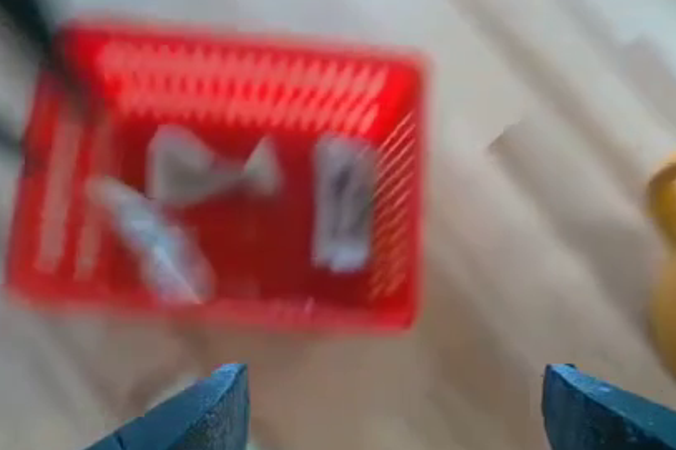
Can you tell whether the small square red plastic bin at (246, 88) is broader than 20 cm? Write 1 for yes and 0 for no.

0

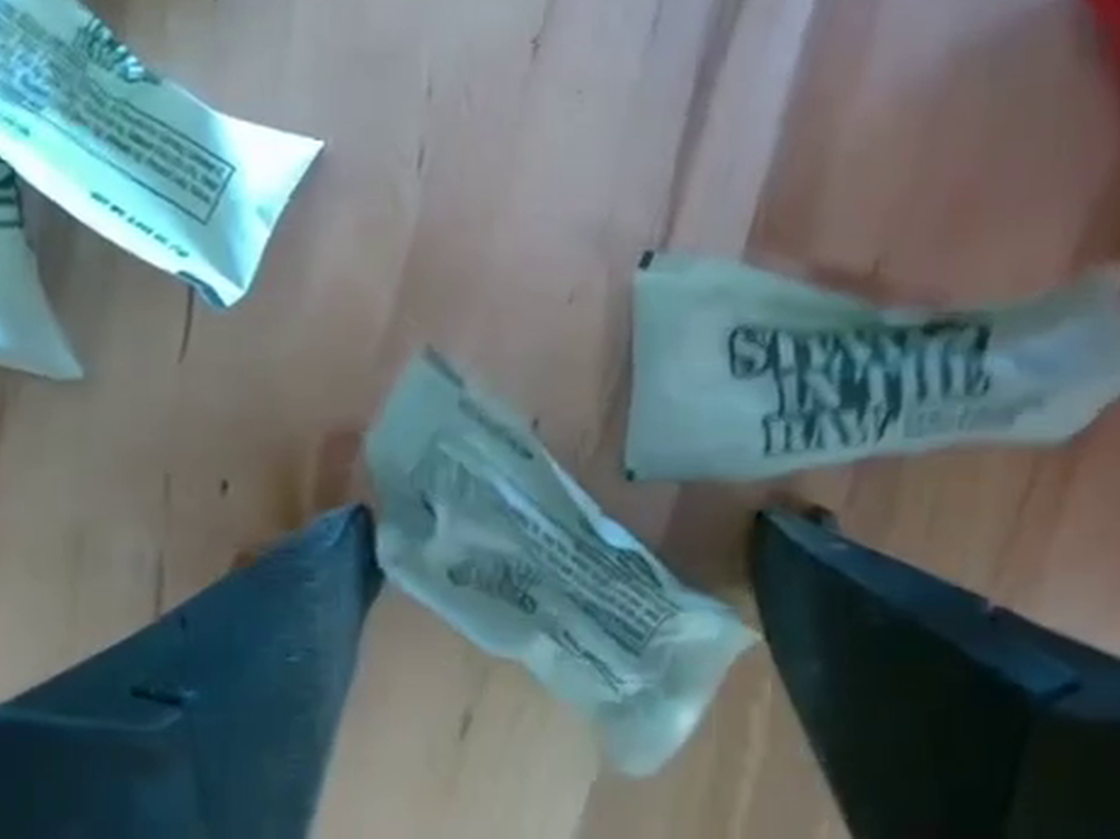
Can you tell whether the packet at (505, 549) is broader than 5 cm? Write 1 for yes and 0 for no.

0

